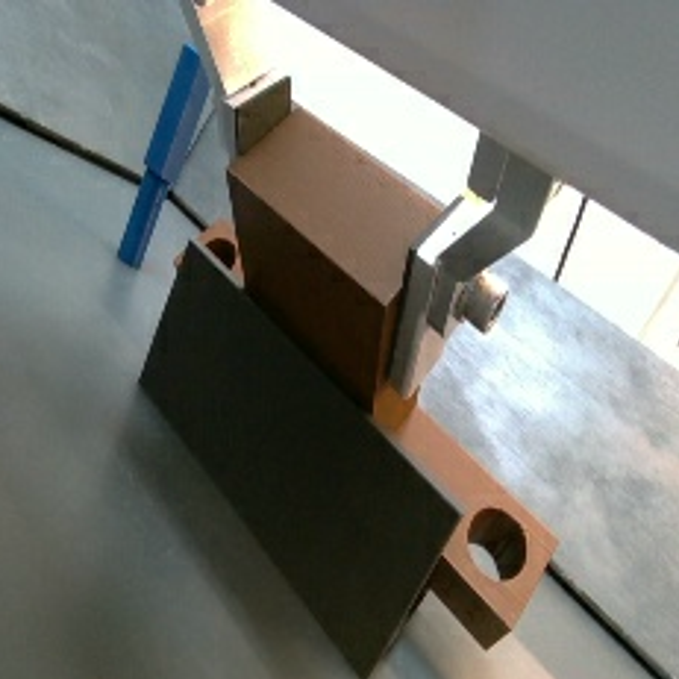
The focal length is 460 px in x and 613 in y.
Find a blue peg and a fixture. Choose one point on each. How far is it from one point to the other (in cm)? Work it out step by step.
Blue peg: pixel (169, 148), depth ~ 25.9 cm
Fixture: pixel (286, 486), depth ~ 14.9 cm
Gap across the image ~ 14.2 cm
Depth gap = 25.9 - 14.9 = 11.0 cm
Straight-line distance = sqrt(gap across the image**2 + depth gap**2) = sqrt(14.2**2 + 11.0**2) = 18.0 cm
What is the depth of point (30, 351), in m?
0.16
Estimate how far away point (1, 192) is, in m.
0.25
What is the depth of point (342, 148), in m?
0.13
